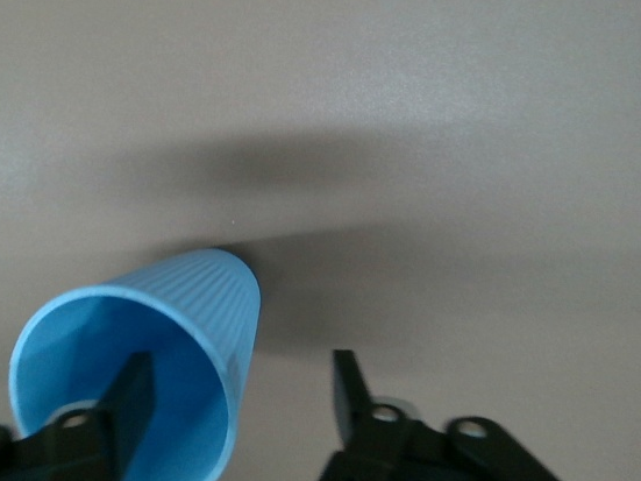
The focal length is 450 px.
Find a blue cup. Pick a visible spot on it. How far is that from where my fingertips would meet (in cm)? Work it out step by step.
Where the fingertips would meet: at (242, 369), depth ~ 16.4 cm
Blue cup: at (187, 309), depth ~ 15.5 cm
Forward = object depth - fingertip depth = 15.5 - 16.4 = -0.9 cm
Right of the fingertips ~ -1.8 cm
Down from the fingertips ~ -2.4 cm
Straight-line distance = sqrt(forward**2 + right**2 + down**2) = sqrt((-0.9)**2 + (-1.8)**2 + (-2.4)**2) = 3.1 cm
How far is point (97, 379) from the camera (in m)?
0.20
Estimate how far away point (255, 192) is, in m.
0.24
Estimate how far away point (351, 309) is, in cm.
24.7
